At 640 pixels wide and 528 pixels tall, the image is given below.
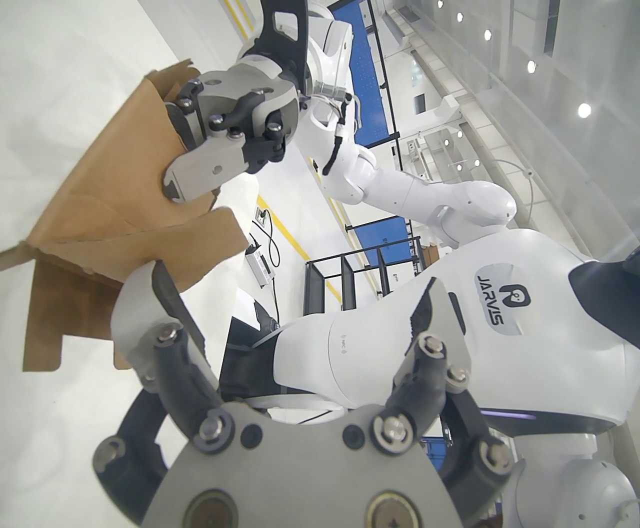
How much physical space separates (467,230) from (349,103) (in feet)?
1.193

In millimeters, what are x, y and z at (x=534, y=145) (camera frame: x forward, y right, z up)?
(3755, 3874, 2073)

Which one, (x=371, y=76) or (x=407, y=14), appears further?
(x=407, y=14)

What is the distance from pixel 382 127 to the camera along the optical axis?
2672 mm

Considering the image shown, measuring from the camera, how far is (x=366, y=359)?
452mm

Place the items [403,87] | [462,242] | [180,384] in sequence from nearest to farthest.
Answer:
1. [180,384]
2. [462,242]
3. [403,87]

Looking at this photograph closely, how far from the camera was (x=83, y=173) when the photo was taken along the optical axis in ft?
0.265

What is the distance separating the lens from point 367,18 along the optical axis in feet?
7.018

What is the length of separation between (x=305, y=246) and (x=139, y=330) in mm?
2412

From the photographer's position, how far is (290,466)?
0.168 ft

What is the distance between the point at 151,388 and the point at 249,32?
3.162 meters

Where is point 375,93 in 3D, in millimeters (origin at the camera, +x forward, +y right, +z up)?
(2450, 736, 1839)

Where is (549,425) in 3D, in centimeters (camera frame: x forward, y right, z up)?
(25.6, 29.0, -18.8)

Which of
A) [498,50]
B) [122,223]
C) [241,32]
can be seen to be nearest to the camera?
[122,223]

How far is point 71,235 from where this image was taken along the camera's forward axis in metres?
0.081

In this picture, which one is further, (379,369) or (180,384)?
(379,369)

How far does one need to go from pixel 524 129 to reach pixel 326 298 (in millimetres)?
4637

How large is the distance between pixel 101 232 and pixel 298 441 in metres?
0.105

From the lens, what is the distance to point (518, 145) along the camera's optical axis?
159.76 inches

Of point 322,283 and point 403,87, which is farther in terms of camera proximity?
point 403,87

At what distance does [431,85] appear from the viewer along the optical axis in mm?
4894

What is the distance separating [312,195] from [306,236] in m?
0.740

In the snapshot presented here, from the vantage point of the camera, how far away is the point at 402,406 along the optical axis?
0.218ft
